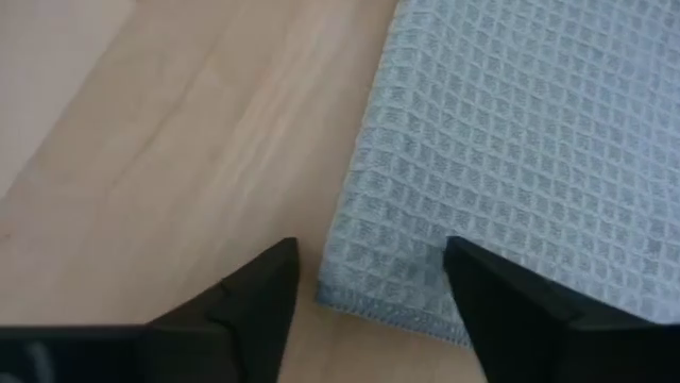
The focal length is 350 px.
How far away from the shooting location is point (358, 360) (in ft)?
0.34

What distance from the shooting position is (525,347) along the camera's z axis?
6.8 centimetres

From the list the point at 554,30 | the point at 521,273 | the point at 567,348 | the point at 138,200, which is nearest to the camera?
the point at 567,348

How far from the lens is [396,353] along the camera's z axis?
105 mm

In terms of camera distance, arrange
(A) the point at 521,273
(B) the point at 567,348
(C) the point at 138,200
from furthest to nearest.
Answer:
(C) the point at 138,200
(A) the point at 521,273
(B) the point at 567,348

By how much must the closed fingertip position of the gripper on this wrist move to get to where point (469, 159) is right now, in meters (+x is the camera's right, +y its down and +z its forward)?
(0.030, -0.030, 0.001)

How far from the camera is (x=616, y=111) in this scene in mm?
125

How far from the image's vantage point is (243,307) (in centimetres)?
6.3

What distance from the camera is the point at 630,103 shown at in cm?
12.6

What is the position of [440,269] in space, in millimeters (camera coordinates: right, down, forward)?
(30, 23, 106)

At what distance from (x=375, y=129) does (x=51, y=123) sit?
0.09 m

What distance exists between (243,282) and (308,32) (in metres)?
0.08

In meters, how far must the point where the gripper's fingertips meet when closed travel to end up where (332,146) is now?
0.04

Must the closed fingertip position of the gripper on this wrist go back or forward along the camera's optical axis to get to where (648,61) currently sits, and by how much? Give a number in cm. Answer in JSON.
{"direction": "forward", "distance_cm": 2.1}

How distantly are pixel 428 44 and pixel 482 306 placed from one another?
0.08 m

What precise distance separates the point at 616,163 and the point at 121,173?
0.17 m

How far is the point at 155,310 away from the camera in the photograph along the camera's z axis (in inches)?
3.79

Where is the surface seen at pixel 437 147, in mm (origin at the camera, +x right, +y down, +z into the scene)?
(29, -15, 107)

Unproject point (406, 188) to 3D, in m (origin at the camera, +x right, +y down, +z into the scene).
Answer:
(0.019, -0.002, 0.103)

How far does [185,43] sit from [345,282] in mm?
88

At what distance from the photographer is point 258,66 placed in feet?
0.36

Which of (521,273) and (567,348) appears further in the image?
(521,273)

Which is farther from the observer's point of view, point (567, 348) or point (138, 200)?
point (138, 200)

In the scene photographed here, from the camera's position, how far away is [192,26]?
108 mm

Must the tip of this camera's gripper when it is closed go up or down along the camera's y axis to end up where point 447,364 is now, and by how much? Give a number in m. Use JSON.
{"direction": "down", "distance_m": 0.035}
